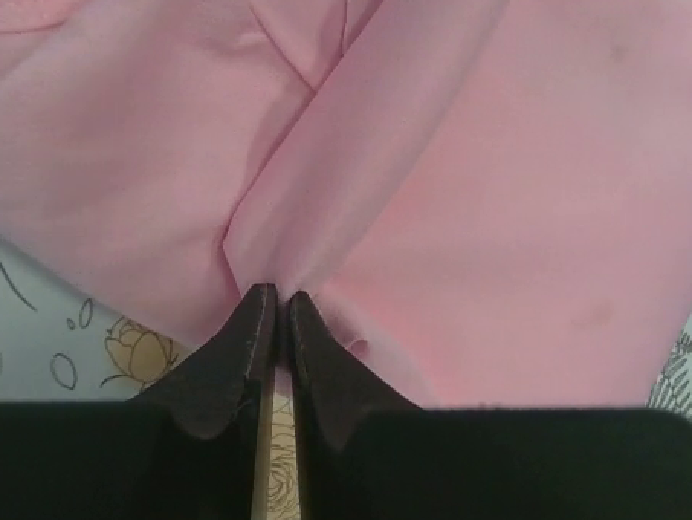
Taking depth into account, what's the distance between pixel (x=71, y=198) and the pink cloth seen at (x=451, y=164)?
108 millimetres

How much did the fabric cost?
Can't tell from the photo.

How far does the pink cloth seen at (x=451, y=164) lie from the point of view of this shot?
182 millimetres

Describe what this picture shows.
A dark two-jawed gripper is pinching a fold of pink fabric that lies on a light surface printed with line-drawn flowers and leaves.

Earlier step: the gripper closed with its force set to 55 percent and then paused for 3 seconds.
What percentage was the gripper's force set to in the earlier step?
It was set to 55 percent.

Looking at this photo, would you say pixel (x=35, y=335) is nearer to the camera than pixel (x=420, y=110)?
Yes

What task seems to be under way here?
The gripper seems to be folding or moving a piece of fabric.

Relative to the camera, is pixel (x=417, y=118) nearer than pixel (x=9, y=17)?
No

